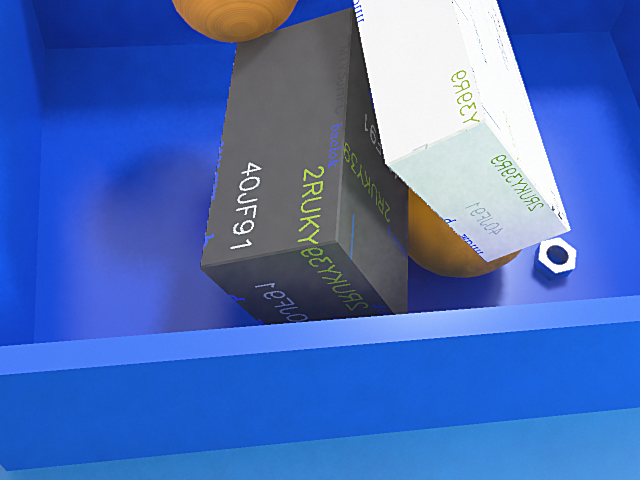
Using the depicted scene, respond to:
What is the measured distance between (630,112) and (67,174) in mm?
339

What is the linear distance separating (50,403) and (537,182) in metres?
0.204

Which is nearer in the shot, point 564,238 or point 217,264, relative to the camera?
point 217,264

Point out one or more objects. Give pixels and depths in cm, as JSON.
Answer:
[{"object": "box", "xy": [306, 183], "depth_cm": 33.0}]

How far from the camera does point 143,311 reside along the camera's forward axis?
1.387ft

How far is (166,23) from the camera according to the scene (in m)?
0.493

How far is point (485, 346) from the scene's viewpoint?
12.48 inches

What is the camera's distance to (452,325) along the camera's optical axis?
1.003 ft

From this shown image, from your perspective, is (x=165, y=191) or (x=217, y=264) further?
(x=165, y=191)

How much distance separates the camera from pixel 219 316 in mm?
425

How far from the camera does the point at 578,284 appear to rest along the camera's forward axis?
455 millimetres

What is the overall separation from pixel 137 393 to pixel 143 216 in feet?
0.510

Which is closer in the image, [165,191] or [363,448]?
[363,448]

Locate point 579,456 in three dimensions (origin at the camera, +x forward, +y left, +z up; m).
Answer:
(0.410, -0.127, -0.106)

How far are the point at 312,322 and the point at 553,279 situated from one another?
0.200 meters

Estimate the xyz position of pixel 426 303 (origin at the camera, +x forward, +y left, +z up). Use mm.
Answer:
(440, -56, -33)

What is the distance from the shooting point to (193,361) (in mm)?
292

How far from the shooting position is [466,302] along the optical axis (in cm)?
44.3
